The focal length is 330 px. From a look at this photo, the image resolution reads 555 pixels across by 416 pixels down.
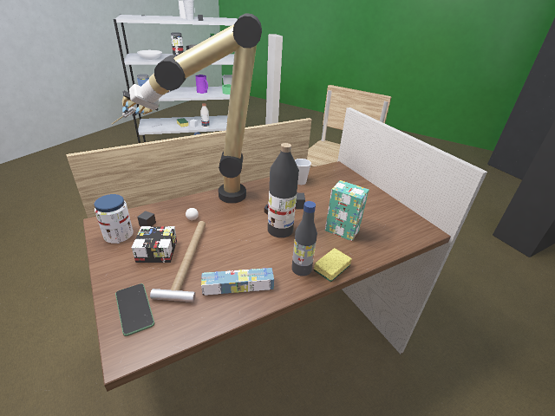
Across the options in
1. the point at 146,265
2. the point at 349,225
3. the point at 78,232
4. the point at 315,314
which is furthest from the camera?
the point at 78,232

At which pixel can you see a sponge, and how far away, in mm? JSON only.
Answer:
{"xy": [332, 264], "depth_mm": 954}

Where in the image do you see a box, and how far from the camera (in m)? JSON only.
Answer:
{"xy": [346, 210], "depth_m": 1.044}

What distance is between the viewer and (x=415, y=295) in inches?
53.40

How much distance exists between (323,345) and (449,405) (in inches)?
21.95

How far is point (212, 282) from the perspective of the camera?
2.825 feet

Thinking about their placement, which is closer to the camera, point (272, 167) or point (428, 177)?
point (272, 167)

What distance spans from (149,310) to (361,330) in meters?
1.148

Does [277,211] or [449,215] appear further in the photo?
[449,215]

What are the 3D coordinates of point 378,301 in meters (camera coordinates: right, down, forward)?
(0.486, 0.449, 1.581)

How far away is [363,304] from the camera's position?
5.557ft

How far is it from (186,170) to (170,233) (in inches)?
24.02

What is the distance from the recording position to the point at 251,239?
1.074 metres

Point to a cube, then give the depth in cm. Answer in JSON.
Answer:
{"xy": [146, 219], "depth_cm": 107.2}

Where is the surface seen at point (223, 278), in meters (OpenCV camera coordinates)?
(-0.144, 0.188, 0.875)

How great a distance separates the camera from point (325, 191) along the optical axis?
1.349m

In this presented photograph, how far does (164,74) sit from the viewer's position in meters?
0.934

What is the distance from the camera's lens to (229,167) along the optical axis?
1.161 meters

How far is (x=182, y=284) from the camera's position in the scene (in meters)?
0.890

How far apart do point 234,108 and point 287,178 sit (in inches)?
11.88
